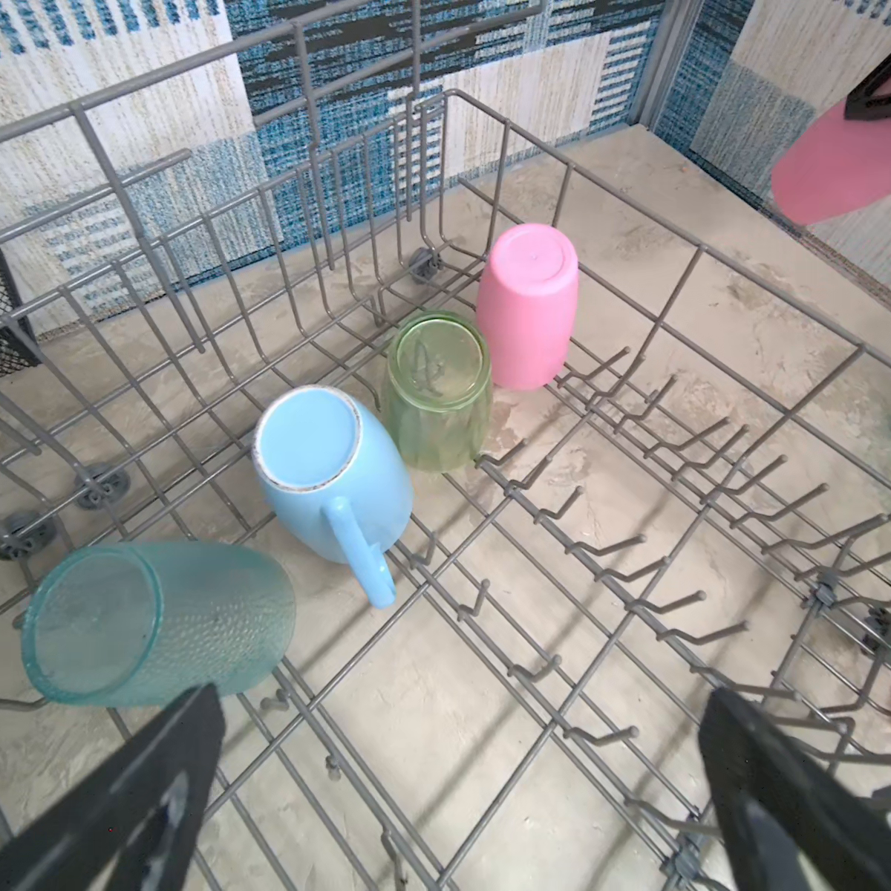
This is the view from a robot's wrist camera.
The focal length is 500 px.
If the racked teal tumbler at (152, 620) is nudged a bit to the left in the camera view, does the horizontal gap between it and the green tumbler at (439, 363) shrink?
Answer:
No
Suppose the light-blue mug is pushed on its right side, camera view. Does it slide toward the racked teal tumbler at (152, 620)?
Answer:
Yes
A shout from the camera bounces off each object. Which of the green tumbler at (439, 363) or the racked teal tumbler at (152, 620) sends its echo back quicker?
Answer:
The racked teal tumbler
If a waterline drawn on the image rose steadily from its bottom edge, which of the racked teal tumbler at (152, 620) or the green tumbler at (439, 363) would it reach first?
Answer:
The racked teal tumbler
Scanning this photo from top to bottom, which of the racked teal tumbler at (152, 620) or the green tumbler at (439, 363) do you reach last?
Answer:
The racked teal tumbler
